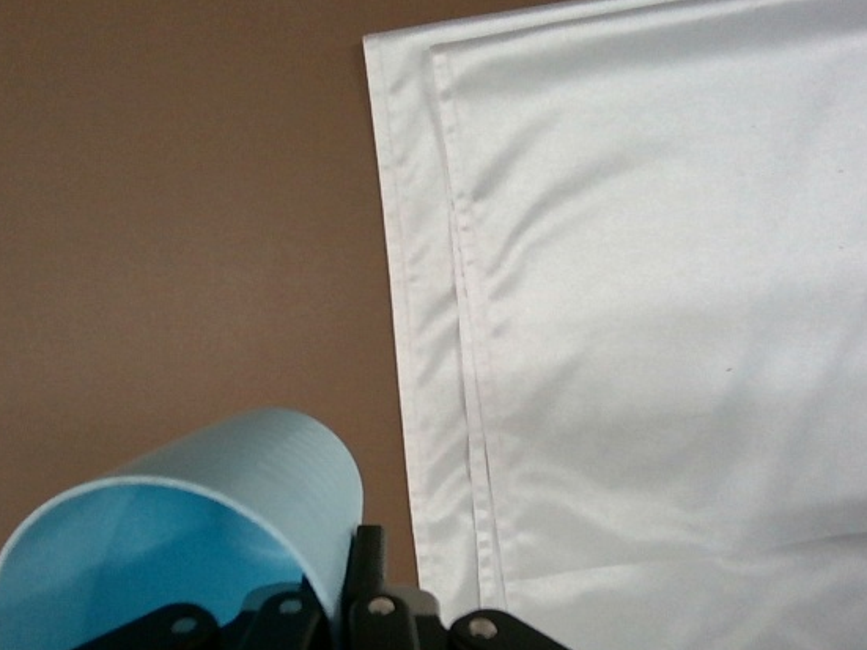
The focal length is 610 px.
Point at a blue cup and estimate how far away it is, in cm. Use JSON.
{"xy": [194, 561], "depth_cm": 19.1}
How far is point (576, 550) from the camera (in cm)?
40.9
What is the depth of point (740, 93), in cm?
38.3
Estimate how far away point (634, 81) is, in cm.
38.8
